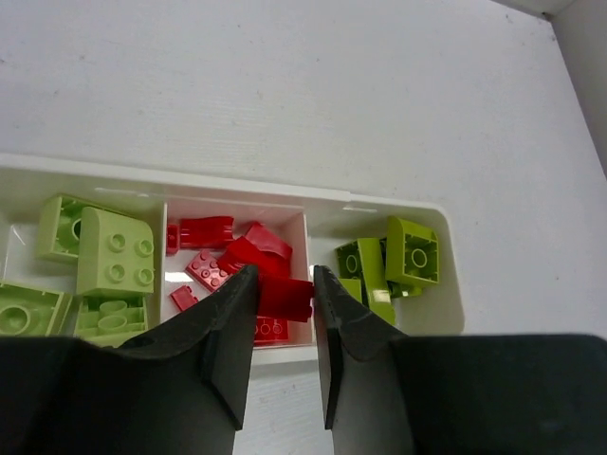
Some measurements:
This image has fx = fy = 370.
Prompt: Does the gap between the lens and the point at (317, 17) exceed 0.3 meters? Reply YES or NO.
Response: YES.

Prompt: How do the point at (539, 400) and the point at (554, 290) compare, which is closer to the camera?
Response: It looks like the point at (539, 400) is nearer.

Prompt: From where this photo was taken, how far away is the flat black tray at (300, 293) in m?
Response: This image doesn't seem to have a flat black tray in it.

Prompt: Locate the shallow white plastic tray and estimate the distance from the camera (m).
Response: (379, 203), 0.248 meters

